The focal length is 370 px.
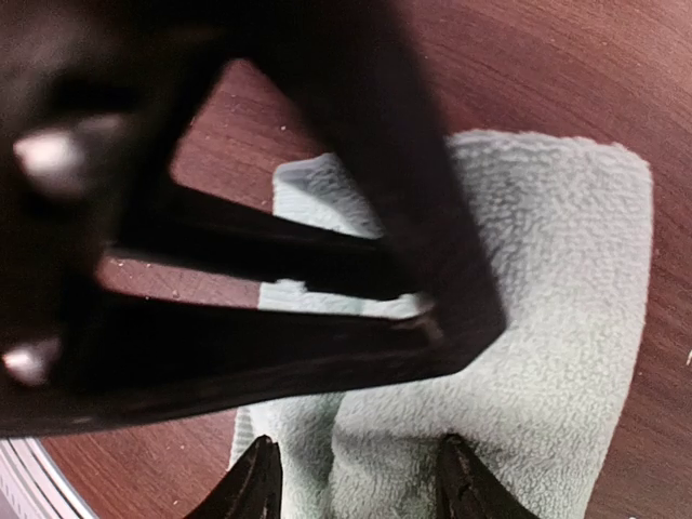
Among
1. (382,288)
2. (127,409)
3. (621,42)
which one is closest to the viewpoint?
(127,409)

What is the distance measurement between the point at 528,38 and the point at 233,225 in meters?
0.126

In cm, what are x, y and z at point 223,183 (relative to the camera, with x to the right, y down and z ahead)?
(-5.0, -2.9, 13.7)

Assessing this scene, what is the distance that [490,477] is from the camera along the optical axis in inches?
2.61

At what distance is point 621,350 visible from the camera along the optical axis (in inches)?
3.19

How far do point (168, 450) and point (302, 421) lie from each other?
0.089 metres

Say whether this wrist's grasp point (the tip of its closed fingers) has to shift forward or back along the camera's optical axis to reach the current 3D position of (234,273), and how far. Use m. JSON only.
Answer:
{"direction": "back", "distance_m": 0.022}

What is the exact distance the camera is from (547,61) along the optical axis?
10.9cm

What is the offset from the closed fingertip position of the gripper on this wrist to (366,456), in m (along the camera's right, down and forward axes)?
(0.002, -0.001, -0.004)

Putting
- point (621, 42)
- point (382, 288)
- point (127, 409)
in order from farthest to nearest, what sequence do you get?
point (621, 42), point (382, 288), point (127, 409)

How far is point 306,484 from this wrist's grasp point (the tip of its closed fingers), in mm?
20

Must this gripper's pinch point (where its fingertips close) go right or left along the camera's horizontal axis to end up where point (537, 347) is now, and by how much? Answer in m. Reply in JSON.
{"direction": "right", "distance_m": 0.045}

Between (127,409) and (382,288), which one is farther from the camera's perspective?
(382,288)

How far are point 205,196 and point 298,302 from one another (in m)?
0.047

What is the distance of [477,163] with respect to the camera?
0.274 ft

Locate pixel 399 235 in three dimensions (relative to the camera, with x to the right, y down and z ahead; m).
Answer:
(0.004, -0.002, 0.034)

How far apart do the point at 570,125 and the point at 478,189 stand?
2.31 inches

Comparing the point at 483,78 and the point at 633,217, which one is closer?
the point at 633,217

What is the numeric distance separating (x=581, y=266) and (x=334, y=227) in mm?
69

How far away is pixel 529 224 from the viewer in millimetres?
81

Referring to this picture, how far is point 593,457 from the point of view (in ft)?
0.268

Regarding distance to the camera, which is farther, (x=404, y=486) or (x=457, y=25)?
(x=457, y=25)

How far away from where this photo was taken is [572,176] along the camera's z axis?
8.1cm

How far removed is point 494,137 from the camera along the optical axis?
8.4cm

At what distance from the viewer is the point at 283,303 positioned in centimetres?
11.1

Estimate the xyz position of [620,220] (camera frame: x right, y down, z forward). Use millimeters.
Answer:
(71, -10, 79)

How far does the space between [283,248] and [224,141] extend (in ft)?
0.297
